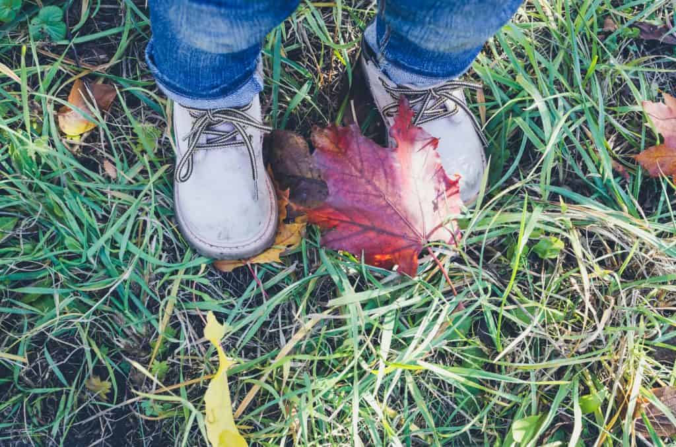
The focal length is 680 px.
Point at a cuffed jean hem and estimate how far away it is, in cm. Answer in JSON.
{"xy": [213, 95], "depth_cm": 47.6}
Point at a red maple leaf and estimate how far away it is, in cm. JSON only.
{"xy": [384, 194], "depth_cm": 49.9}
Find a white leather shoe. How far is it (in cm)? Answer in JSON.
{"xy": [224, 182], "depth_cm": 53.5}
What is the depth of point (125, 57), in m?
0.59
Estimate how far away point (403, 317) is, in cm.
55.6
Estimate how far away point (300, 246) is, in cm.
55.9
